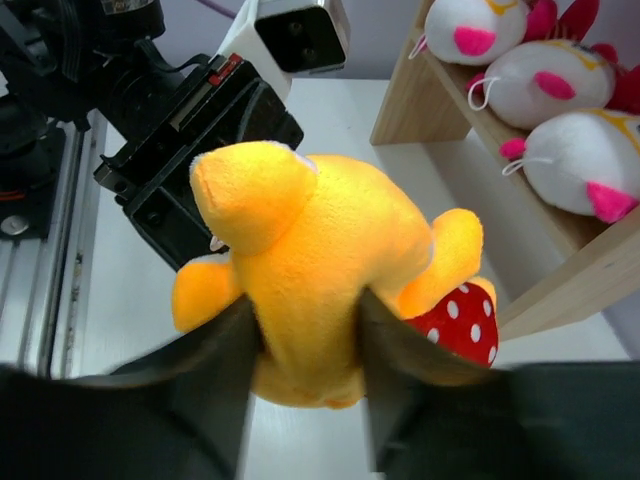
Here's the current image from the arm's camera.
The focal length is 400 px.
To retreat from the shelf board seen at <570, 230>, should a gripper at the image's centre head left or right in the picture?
left
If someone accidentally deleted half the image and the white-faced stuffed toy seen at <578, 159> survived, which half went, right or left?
left
